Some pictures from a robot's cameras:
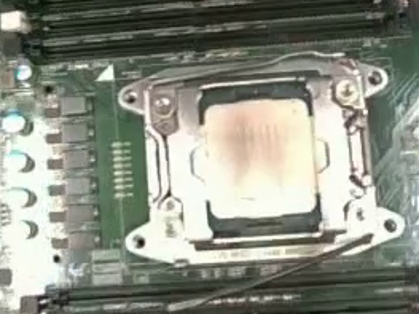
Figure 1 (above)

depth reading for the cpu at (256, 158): 239 mm.
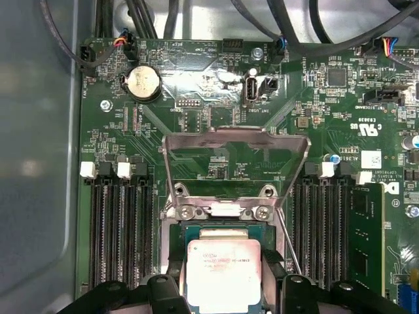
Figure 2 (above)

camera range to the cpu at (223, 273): 150 mm.
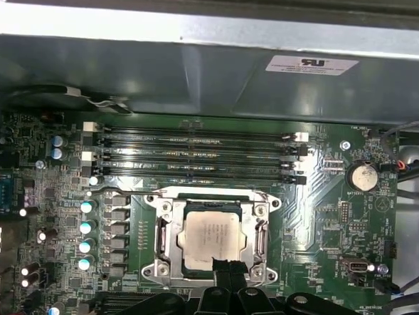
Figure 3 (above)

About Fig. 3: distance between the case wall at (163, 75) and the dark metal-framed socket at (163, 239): 125 mm.
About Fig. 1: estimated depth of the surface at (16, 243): 243 mm.
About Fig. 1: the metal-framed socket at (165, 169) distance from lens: 241 mm.
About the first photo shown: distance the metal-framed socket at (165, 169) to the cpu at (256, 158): 35 mm.
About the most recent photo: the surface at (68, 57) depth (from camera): 116 mm.
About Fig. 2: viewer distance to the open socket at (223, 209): 159 mm.
